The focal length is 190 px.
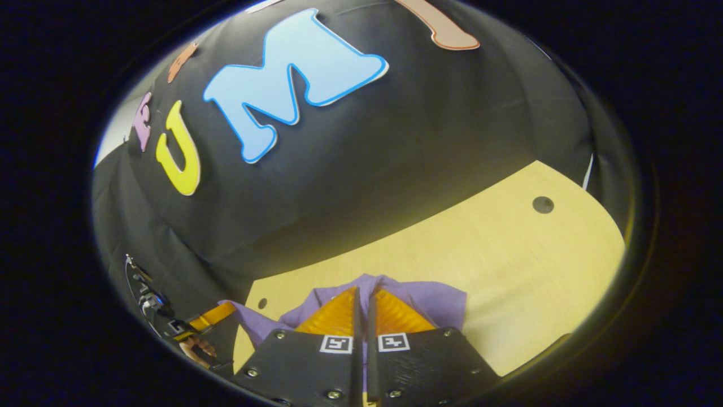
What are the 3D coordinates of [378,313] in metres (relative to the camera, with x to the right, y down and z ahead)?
(0.010, 0.075, 0.096)

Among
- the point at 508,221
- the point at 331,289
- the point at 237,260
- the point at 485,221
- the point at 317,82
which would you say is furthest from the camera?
the point at 237,260

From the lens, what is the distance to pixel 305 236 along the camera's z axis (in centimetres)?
43.6

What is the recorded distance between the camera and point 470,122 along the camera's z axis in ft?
0.895

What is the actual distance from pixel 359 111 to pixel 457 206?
31.8 centimetres

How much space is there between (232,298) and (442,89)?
141.7cm

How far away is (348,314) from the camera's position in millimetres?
94

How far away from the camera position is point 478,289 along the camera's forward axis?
0.720 ft

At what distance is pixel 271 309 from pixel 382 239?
41.5 cm

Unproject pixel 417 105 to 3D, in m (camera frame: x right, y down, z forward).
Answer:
(0.094, -0.200, 0.256)

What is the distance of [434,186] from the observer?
1.175 feet

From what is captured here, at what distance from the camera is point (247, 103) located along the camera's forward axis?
242 mm

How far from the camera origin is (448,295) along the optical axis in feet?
0.756

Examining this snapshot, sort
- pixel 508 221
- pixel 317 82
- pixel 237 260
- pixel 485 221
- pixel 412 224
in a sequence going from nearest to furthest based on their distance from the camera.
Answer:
pixel 317 82
pixel 508 221
pixel 485 221
pixel 412 224
pixel 237 260

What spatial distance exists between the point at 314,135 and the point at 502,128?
401 millimetres

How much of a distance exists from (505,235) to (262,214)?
1.768 feet

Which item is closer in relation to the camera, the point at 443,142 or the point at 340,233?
the point at 443,142

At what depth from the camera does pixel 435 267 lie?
0.302 meters

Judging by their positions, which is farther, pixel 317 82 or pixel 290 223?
pixel 290 223

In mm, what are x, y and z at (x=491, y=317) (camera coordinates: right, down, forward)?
(191, 184, 166)

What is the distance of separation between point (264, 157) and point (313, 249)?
0.961 feet

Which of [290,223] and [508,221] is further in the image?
[290,223]

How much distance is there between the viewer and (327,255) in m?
0.479
